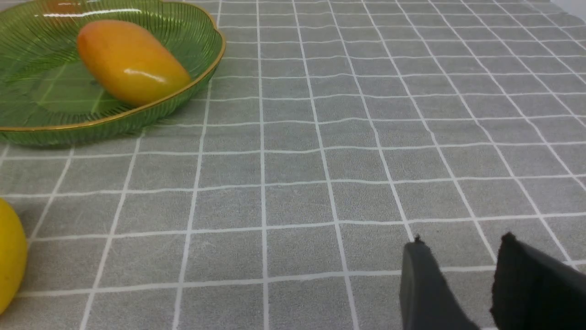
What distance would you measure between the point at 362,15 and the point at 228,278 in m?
0.443

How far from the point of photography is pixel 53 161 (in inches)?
12.95

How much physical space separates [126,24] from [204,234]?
224 mm

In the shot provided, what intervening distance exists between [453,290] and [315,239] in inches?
3.59

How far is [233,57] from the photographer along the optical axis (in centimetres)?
47.2

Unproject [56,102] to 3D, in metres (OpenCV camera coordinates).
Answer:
(-0.224, -0.064, 0.381)

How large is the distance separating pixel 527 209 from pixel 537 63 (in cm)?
25.5

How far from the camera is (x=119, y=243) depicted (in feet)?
0.897

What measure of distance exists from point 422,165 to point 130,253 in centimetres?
22.8

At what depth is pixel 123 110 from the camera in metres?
0.374

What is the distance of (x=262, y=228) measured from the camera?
28.7 centimetres

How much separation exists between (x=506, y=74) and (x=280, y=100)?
0.253 m

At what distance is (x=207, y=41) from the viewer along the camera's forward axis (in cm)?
42.6

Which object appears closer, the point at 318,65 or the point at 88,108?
the point at 88,108

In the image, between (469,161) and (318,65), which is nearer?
(469,161)

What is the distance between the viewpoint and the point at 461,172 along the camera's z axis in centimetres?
33.6

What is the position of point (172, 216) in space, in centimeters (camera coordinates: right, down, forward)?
(-9.1, 3.1, 29.2)

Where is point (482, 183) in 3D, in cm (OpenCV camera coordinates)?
(14.1, 0.9, 32.6)

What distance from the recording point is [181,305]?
0.798 ft

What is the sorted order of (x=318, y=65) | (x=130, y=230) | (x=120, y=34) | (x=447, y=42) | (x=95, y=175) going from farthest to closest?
(x=447, y=42) > (x=318, y=65) > (x=120, y=34) > (x=95, y=175) > (x=130, y=230)

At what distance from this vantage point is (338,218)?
29.5 centimetres

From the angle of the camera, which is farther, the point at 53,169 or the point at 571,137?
the point at 571,137

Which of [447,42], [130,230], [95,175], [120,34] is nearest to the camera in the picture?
[130,230]
